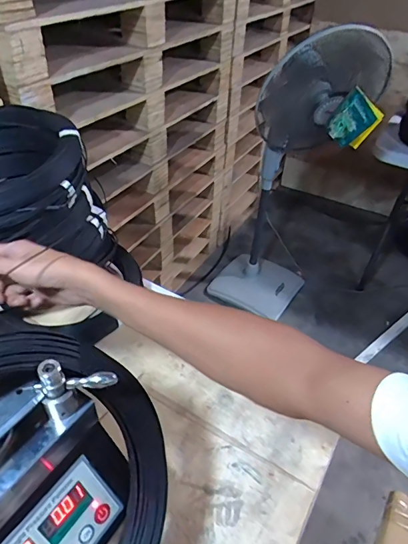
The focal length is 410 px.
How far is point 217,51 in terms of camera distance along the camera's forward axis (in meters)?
1.460

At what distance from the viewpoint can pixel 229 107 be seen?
1.714 meters

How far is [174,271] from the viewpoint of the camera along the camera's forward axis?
1.907m

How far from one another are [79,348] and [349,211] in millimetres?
2631

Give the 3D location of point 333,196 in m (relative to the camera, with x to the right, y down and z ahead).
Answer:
(0.871, -0.511, 2.737)

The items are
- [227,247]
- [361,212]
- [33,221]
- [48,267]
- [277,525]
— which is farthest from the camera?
[361,212]

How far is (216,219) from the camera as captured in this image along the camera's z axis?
82.00 inches

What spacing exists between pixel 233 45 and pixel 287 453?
146.2cm

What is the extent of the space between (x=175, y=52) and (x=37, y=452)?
5.142 ft

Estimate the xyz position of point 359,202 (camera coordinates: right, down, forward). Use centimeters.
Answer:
(102.9, -46.1, 268.0)

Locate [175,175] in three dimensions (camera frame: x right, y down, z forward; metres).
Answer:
(-0.114, -0.389, 1.637)

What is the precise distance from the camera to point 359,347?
71.80 inches

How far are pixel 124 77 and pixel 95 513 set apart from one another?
118.7cm

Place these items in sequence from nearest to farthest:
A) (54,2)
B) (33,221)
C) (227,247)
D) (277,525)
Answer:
(277,525) → (33,221) → (54,2) → (227,247)

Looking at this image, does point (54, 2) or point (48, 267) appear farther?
point (54, 2)

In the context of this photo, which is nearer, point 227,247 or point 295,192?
point 227,247

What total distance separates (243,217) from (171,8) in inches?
45.24

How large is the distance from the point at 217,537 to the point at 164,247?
1.230 metres

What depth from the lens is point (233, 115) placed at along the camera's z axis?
68.66 inches

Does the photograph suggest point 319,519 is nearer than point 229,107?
Yes

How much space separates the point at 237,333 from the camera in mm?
393

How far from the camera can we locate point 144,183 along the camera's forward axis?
1.416 meters

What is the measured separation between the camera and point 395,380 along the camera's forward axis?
1.008 feet
